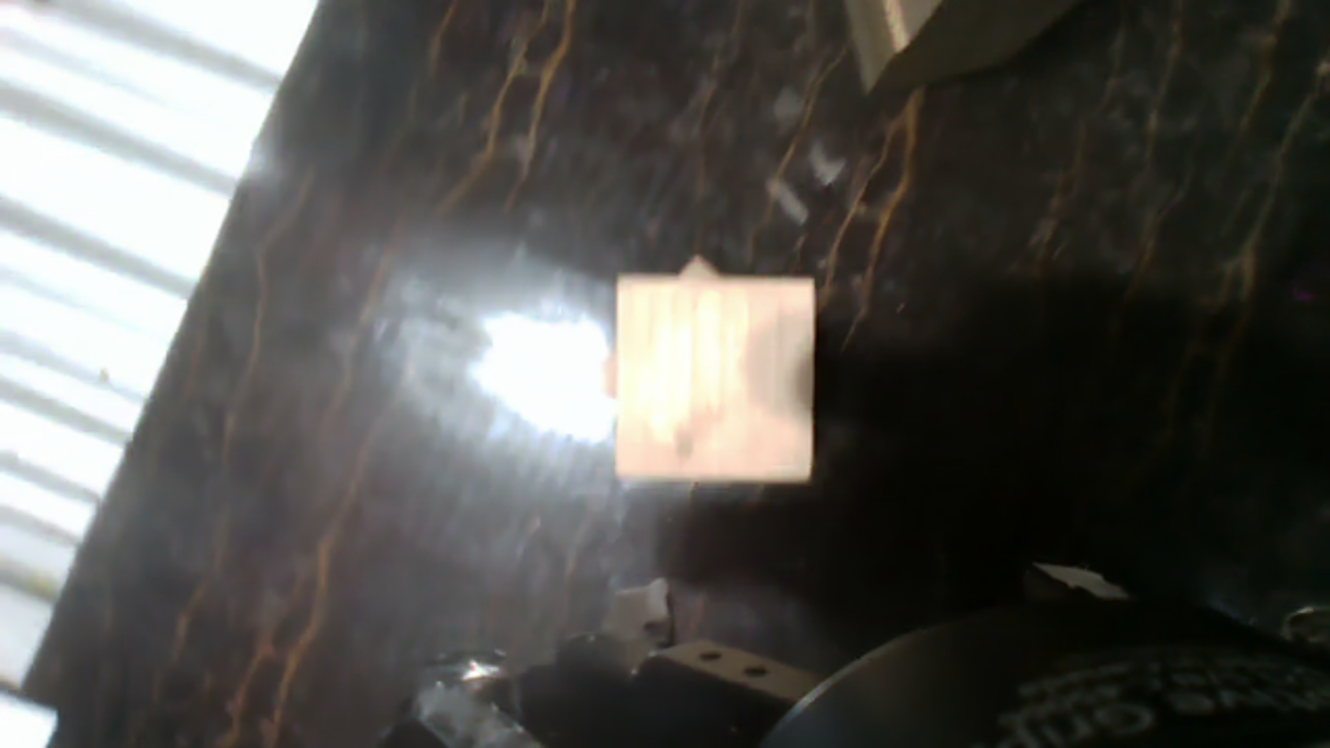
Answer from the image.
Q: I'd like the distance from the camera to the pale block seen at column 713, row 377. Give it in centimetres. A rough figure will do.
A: Somewhere near 23 centimetres.
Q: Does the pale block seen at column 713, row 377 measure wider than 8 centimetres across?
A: No
